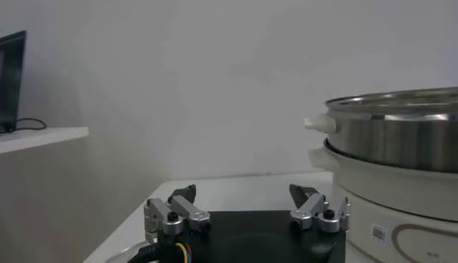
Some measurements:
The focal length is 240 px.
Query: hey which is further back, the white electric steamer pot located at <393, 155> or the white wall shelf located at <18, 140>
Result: I'd go with the white wall shelf.
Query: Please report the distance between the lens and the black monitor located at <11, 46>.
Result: I'd estimate 60.5 centimeters.
